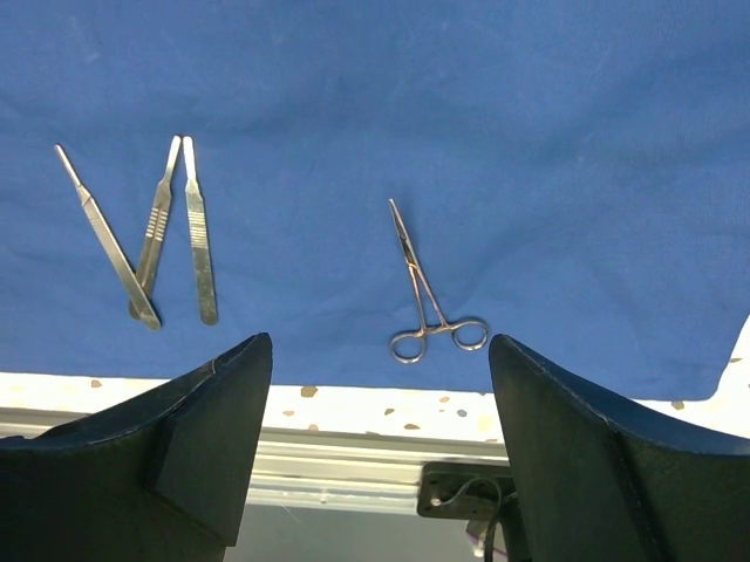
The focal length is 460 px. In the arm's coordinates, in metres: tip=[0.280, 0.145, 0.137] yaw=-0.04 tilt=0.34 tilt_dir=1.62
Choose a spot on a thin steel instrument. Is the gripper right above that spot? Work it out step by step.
Thin steel instrument: at (147, 313)
Where the gripper would land: (389, 207)
Offset right in the image ~ -0.159 m
Offset up in the image ~ -0.075 m
Image right, in the arm's axes = (cos(yaw), sin(yaw)) = (cos(-0.04), sin(-0.04)) = (0.999, -0.040)
Image up, in the arm's axes = (-sin(yaw), cos(yaw)) = (0.040, 0.999)
Move = offset right * image right + offset up * image up = -0.159 * (0.999, -0.040) + (-0.075) * (0.040, 0.999) = (-0.162, -0.069) m
Target = tip + move = (0.280, 0.145) + (-0.162, -0.069) = (0.118, 0.076) m
Length of the move = sqrt((-0.162)**2 + (-0.069)**2) = 0.176 m
Lined up (within 0.02 m)? 0.176 >= 0.02, so no
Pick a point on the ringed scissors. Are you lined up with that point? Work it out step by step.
Ringed scissors: at (425, 330)
Where the gripper would land: (389, 207)
Offset right in the image ~ 0.023 m
Offset up in the image ~ -0.085 m
Image right, in the arm's axes = (cos(yaw), sin(yaw)) = (cos(-0.04), sin(-0.04)) = (0.999, -0.040)
Image up, in the arm's axes = (-sin(yaw), cos(yaw)) = (0.040, 0.999)
Move = offset right * image right + offset up * image up = 0.023 * (0.999, -0.040) + (-0.085) * (0.040, 0.999) = (0.020, -0.086) m
Target = tip + move = (0.280, 0.145) + (0.020, -0.086) = (0.300, 0.059) m
Length of the move = sqrt(0.020**2 + (-0.086)**2) = 0.088 m
Lined up (within 0.02 m)? 0.088 >= 0.02, so no
